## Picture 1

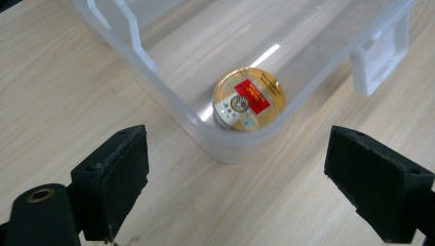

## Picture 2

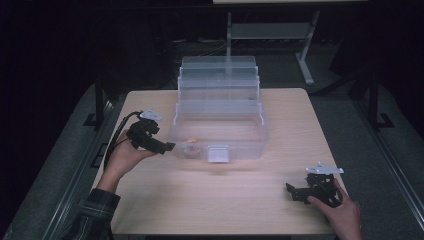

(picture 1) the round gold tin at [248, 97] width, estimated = 68 millimeters
